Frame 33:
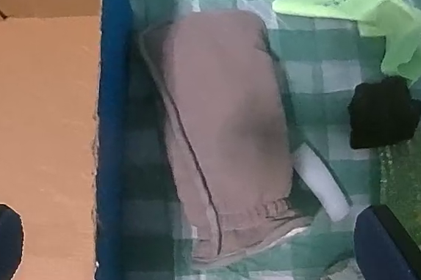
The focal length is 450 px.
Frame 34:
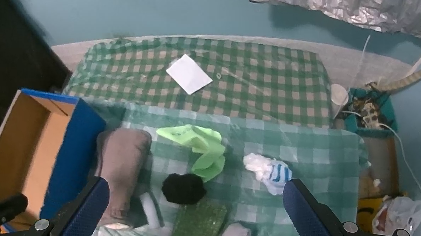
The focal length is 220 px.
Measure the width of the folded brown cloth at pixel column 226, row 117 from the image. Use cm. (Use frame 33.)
I'd say 9.1 cm.

